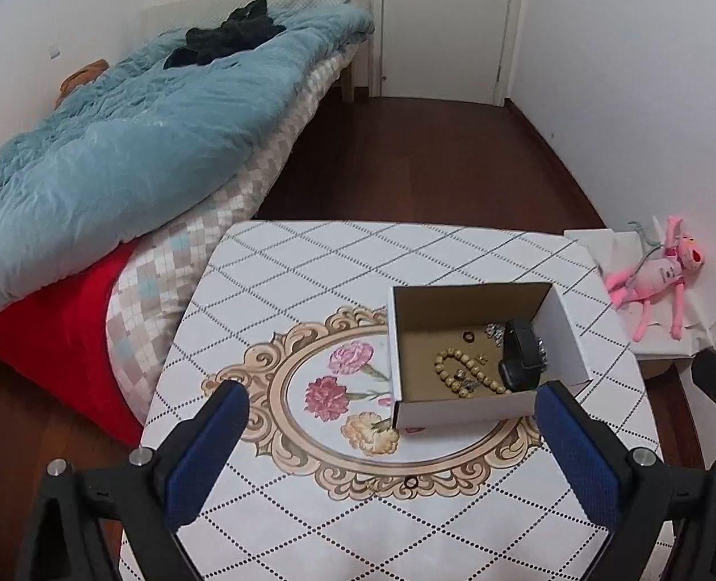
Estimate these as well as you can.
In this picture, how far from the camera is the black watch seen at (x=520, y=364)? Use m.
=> About 0.293m.
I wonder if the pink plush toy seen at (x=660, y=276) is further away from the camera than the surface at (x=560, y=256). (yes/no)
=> Yes.
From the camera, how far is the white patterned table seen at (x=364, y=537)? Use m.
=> About 0.233m.
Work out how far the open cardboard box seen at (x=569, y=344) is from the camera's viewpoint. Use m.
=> About 0.280m.
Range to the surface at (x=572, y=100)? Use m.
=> About 1.133m.
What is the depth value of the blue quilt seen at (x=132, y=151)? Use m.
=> About 0.384m.
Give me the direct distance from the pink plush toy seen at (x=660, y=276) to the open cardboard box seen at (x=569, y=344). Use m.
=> About 0.633m.
